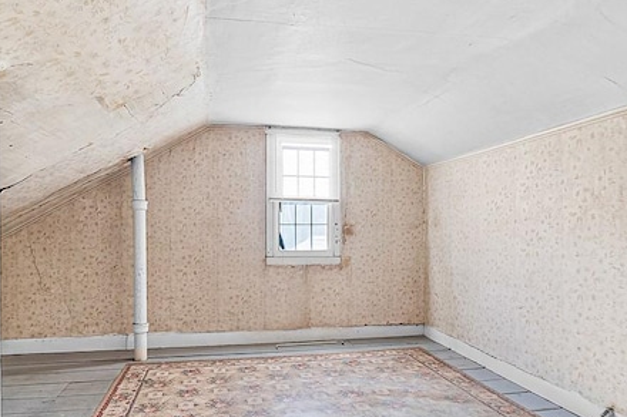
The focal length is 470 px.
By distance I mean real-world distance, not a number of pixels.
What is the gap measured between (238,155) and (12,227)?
214cm

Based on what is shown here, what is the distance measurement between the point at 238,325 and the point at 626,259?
3.35m

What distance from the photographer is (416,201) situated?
17.2ft

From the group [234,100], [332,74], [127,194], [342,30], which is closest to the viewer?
[342,30]

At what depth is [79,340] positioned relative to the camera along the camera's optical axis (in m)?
4.38

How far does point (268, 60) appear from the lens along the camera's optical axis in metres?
2.91

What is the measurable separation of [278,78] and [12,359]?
3.42 metres

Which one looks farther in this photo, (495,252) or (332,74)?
(495,252)

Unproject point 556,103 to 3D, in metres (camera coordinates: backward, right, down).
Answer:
(-2.96, 1.47, -0.64)

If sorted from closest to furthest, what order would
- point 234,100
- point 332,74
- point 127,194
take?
1. point 332,74
2. point 234,100
3. point 127,194

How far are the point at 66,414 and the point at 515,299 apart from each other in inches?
128

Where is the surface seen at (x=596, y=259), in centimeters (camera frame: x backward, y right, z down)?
(-290, 170, 31)

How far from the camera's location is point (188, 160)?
469cm

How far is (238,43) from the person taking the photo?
262 cm

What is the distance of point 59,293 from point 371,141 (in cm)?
348

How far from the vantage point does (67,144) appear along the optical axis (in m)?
2.76

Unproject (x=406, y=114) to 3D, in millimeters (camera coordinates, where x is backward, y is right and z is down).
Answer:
(-4098, 789, -796)

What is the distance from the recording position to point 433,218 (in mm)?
5034

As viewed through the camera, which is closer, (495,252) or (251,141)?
(495,252)

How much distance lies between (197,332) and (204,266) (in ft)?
2.15

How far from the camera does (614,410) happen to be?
2.72 metres

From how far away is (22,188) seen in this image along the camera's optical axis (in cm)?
303

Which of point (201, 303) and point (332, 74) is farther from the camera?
point (201, 303)
